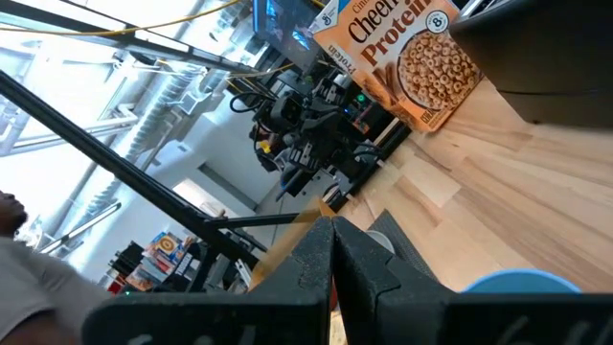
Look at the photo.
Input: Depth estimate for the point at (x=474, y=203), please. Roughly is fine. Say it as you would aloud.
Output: thirty-eight centimetres
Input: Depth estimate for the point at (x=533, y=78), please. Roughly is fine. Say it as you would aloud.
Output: thirty-one centimetres
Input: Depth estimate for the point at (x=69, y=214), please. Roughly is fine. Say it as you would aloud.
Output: three hundred ninety-four centimetres
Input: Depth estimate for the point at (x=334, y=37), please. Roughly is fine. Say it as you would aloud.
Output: fifty-six centimetres
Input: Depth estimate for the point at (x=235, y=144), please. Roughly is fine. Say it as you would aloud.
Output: four hundred ninety-five centimetres
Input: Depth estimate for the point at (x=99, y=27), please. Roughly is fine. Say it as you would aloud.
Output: two hundred forty centimetres
